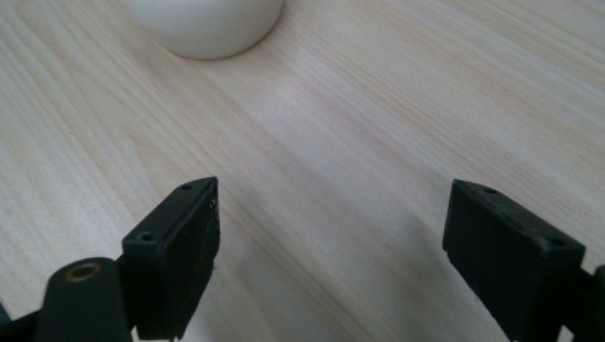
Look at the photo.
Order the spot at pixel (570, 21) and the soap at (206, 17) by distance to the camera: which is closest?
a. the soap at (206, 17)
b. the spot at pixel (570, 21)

a

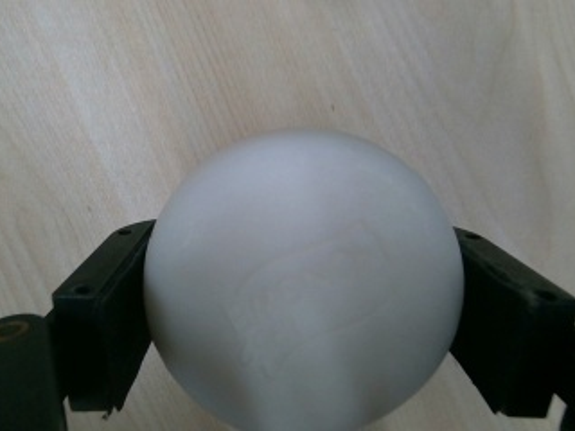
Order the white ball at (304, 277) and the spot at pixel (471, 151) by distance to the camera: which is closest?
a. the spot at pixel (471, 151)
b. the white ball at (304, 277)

b

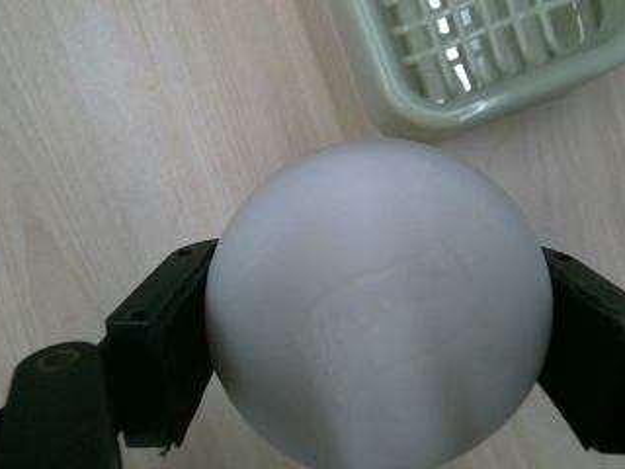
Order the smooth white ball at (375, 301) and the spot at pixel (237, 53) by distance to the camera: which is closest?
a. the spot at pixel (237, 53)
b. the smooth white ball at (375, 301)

b

